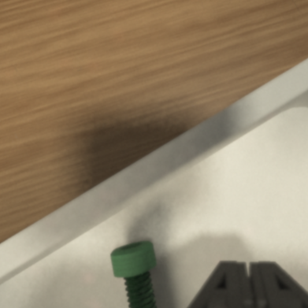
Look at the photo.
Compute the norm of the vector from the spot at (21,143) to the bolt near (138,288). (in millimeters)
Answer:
74
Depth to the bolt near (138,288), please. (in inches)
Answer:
4.3
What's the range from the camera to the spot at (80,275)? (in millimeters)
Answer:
125
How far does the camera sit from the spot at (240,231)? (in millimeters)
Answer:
118
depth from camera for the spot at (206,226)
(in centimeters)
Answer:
12.0
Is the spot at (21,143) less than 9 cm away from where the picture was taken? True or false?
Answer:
False
